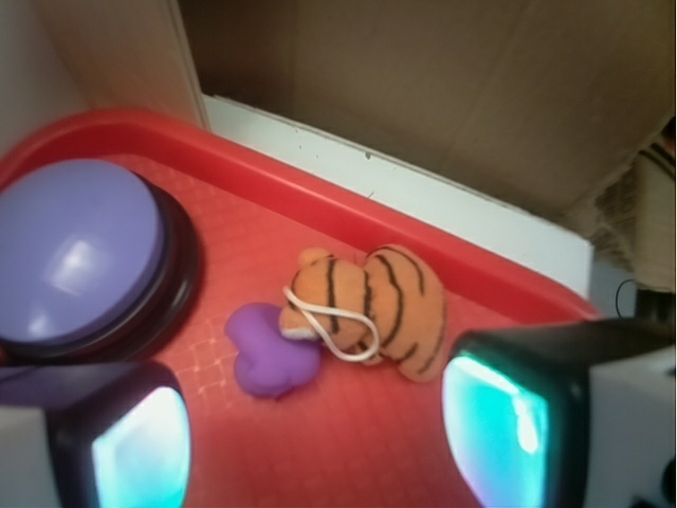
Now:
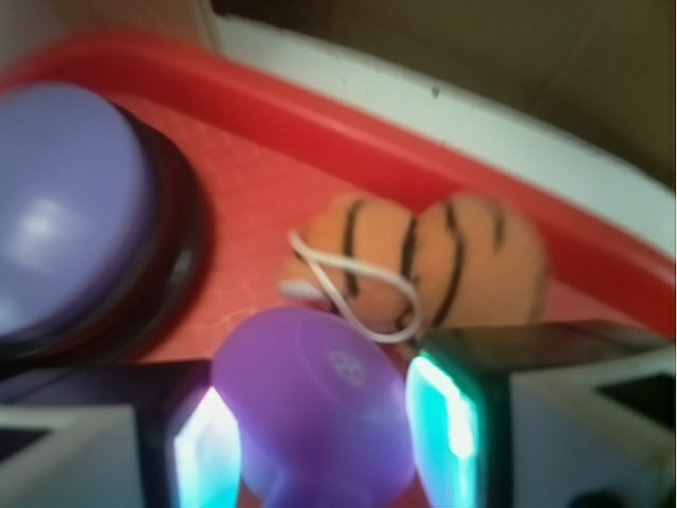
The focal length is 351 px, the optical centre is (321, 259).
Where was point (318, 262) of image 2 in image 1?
moved
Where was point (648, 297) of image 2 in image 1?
[518, 303]
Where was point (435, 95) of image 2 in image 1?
[367, 157]
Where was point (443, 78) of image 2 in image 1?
[374, 147]
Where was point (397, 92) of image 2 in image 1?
[339, 156]
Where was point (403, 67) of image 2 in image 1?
[346, 135]
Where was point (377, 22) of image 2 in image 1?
[325, 103]
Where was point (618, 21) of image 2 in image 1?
[495, 104]
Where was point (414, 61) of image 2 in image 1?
[354, 131]
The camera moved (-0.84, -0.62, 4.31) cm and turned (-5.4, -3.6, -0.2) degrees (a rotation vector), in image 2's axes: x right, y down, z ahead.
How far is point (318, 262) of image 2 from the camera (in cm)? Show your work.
Same point in image 1: it moved, so can't triangulate
Depth by eye: about 9.8 cm
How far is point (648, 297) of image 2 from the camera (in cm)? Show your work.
Same point in image 1: (518, 303)
Lens distortion: too large to triangulate
Depth by eye: about 9.9 cm
